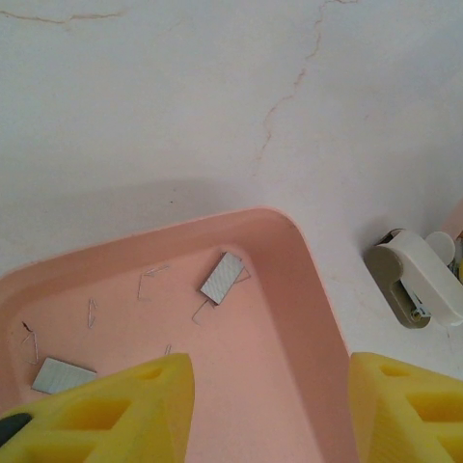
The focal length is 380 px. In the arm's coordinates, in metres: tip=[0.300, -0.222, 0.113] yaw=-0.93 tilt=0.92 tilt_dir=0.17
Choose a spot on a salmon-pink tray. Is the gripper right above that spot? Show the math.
Salmon-pink tray: at (295, 275)
Going straight down, the gripper lands at: (165, 369)
Error right in the image ≈ 0.052 m
Error up in the image ≈ 0.043 m
Image right, in the arm's axes = (cos(yaw), sin(yaw)) = (cos(-0.93), sin(-0.93)) = (0.598, -0.802)
Image up, in the arm's axes = (-sin(yaw), cos(yaw)) = (0.802, 0.598)
Move = error right × image right + error up × image up = 0.052 × (0.598, -0.802) + 0.043 × (0.802, 0.598) = (0.066, -0.016) m
New position = tip + move = (0.300, -0.222) + (0.066, -0.016) = (0.366, -0.238) m
Length of the move = √(0.066² + (-0.016)²) = 0.068 m
Lined up (within 0.02 m)? 0.068 ≥ 0.02, so no
